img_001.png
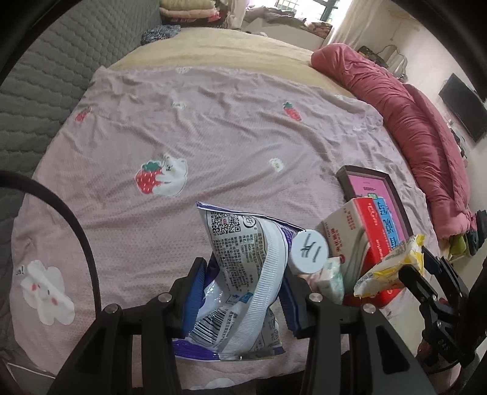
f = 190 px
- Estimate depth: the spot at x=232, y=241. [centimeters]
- 9.9 centimeters
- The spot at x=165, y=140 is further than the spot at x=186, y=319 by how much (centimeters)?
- 25.6 centimeters
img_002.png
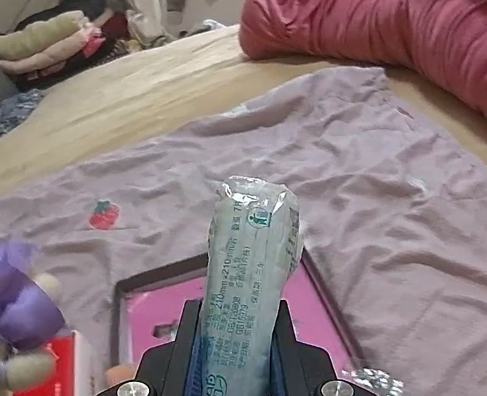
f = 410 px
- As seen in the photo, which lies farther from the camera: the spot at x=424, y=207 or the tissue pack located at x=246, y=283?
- the spot at x=424, y=207
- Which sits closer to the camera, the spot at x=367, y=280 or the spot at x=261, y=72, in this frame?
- the spot at x=367, y=280
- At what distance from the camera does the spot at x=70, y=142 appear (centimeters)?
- 101.5 centimeters
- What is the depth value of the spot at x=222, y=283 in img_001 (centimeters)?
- 10.4 centimeters
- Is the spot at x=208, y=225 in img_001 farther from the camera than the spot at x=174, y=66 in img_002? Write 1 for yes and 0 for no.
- 0
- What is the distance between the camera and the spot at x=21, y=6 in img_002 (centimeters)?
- 229.7 centimeters
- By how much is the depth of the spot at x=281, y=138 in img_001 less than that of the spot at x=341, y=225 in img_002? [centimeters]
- 8.0 centimeters
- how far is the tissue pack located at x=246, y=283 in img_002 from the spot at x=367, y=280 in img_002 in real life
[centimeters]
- 34.4 centimeters
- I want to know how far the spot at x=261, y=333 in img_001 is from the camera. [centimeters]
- 8.8 centimeters
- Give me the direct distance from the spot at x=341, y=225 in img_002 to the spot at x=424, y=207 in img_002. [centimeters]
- 10.5 centimeters
